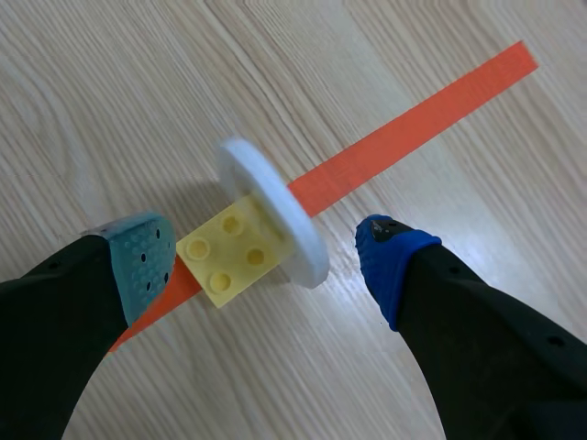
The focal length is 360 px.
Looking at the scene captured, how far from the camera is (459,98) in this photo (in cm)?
20.6

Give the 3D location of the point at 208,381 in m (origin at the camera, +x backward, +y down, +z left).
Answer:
(-0.157, 0.072, 0.040)

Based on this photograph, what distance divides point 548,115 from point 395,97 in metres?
0.100

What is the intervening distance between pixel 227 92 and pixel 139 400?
14.9 centimetres

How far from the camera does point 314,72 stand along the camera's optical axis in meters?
0.193

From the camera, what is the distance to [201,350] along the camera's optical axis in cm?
15.9

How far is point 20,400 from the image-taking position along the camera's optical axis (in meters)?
0.080

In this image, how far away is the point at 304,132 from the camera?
186mm

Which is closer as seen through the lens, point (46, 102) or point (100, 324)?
point (100, 324)

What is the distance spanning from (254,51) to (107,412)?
0.184 m

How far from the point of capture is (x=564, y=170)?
0.210 metres

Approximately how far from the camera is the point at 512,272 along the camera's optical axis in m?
0.192

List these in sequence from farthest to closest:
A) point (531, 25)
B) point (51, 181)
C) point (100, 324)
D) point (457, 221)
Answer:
point (531, 25)
point (457, 221)
point (51, 181)
point (100, 324)

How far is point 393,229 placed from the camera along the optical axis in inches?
4.56

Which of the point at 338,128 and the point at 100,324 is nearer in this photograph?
the point at 100,324

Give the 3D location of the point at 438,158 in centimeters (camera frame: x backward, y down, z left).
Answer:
(-19.7, -3.3, -7.7)

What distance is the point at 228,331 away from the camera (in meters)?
0.162

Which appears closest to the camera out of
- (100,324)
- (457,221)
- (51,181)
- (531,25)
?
(100,324)

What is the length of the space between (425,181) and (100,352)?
0.542ft

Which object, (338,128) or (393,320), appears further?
(338,128)

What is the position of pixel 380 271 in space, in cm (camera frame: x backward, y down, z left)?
(-11.8, 1.8, -2.7)

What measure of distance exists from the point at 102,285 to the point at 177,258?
0.191ft

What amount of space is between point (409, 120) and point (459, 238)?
0.229 ft
